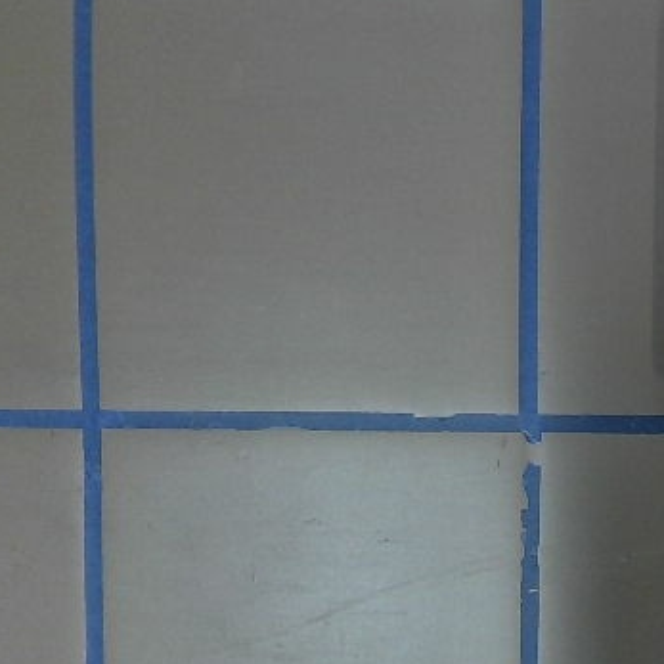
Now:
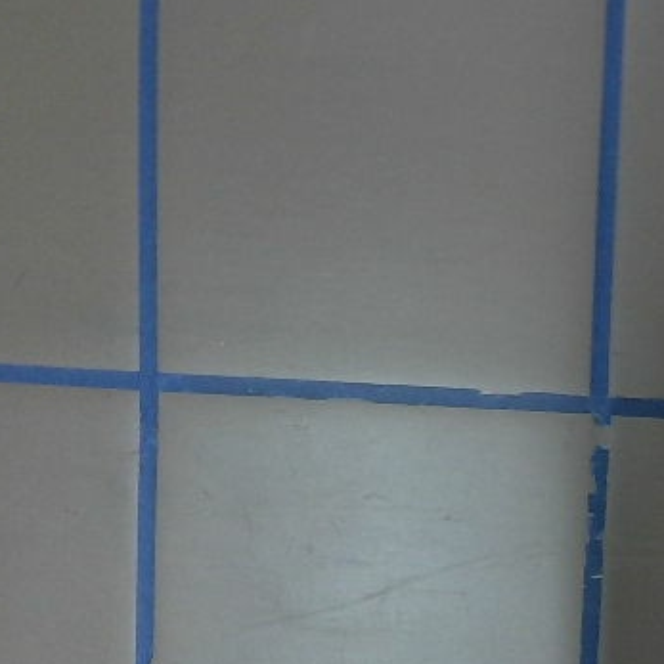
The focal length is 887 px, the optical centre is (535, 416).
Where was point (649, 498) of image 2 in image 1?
[582, 511]
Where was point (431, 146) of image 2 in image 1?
[355, 180]
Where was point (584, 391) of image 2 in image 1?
[514, 410]
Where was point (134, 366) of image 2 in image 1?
[76, 405]
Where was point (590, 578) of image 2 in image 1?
[527, 593]
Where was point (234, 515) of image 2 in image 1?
[178, 546]
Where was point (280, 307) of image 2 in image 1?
[215, 341]
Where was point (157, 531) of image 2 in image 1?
[104, 565]
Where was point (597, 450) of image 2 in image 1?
[529, 467]
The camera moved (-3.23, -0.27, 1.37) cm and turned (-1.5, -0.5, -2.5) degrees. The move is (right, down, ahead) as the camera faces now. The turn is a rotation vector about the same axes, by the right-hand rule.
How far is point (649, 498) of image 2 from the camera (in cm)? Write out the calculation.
Same point in image 1: (582, 511)
Lens distortion: small
Corrected for the turn = (582, 511) rotated by (1.5, 0.5, 2.5) degrees = (586, 490)
Parallax in x = 586 - 649 = -63 px
Pixels from centre = 586 - 535 = 51 px
Depth = (focal length * move right - pixels from centre * move ahead) / parallax = (887 * (-3.23) - 51 * 1.37) / (-63) = (-2865.01 - 69.87) / (-63) = -2934.88 / (-63) = 46.6 cm
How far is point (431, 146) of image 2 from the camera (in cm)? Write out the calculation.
Same point in image 1: (355, 180)
Lens distortion: small
Corrected for the turn = (355, 180) rotated by (1.5, 0.5, 2.5) degrees = (373, 148)
Parallax in x = 373 - 431 = -58 px
Pixels from centre = 373 - 535 = -162 px
Depth = (focal length * move right - pixels from centre * move ahead) / parallax = (887 * (-3.23) - (-162) * 1.37) / (-58) = (-2865.01 - (-221.94)) / (-58) = -2643.07 / (-58) = 45.6 cm
